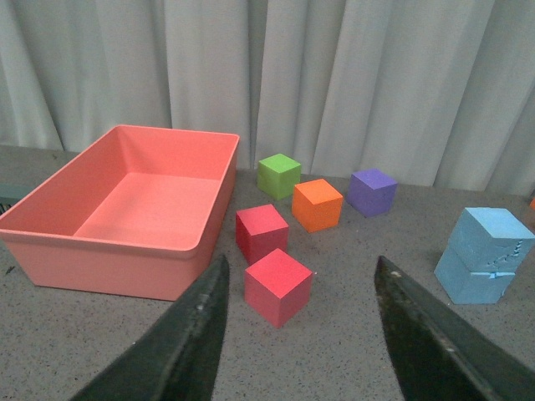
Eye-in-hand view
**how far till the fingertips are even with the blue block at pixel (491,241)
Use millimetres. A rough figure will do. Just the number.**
236

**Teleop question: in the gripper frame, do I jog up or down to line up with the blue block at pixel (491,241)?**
down

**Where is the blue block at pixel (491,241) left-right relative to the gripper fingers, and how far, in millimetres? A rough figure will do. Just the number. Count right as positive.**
254

